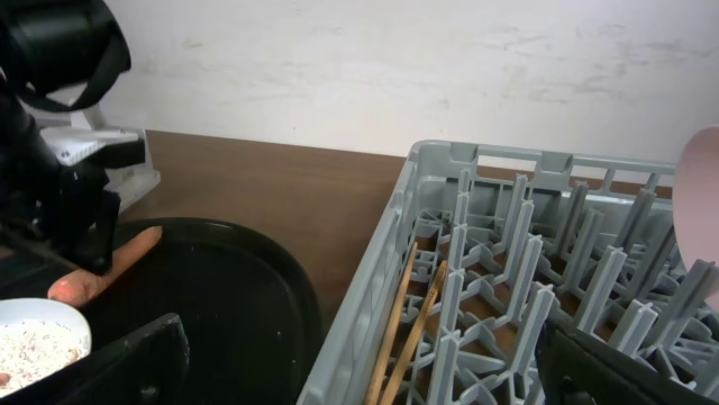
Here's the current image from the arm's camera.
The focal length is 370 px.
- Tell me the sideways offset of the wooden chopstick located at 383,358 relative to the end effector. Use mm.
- right: 19 mm
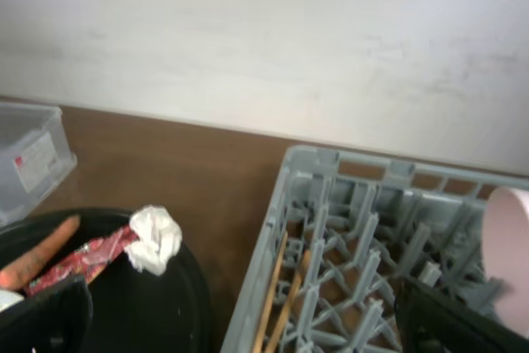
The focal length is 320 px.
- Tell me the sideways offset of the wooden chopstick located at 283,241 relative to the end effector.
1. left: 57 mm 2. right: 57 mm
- 2.
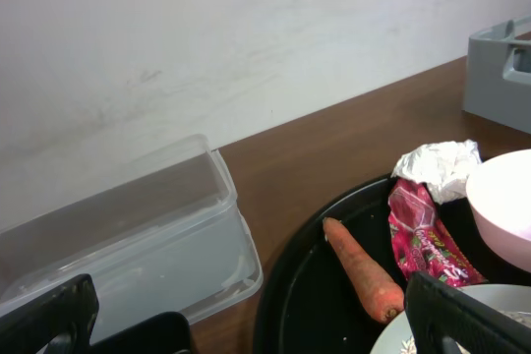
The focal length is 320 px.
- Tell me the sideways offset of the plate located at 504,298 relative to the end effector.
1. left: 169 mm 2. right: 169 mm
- 2.
